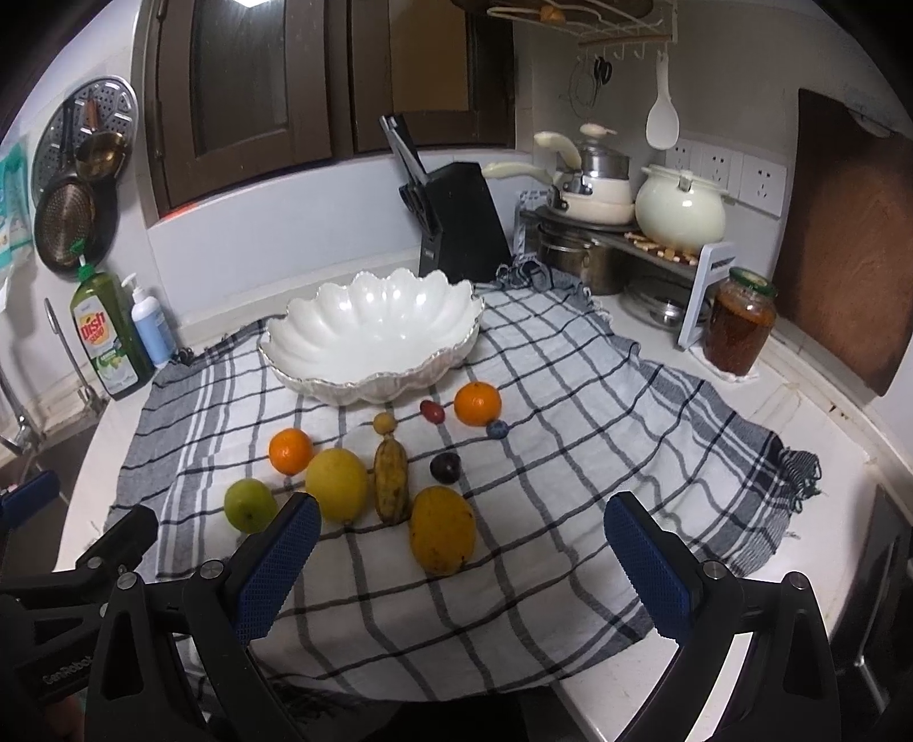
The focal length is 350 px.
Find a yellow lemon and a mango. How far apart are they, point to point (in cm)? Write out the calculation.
Yellow lemon: at (336, 484), depth: about 25.1 cm
Mango: at (443, 528), depth: about 23.5 cm
Difference in the image plane: about 8.6 cm
Depth difference = 25.1 - 23.5 = 1.6 cm
Total distance = sqrt(difference in the image plane^2 + depth difference^2) = sqrt(8.6^2 + 1.6^2) = 8.7 cm
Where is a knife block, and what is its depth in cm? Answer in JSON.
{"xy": [456, 220], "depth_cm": 53.3}
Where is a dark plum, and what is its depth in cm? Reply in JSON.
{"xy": [444, 468], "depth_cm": 29.7}
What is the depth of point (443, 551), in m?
0.22
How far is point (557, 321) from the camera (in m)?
0.52
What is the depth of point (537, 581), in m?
0.23
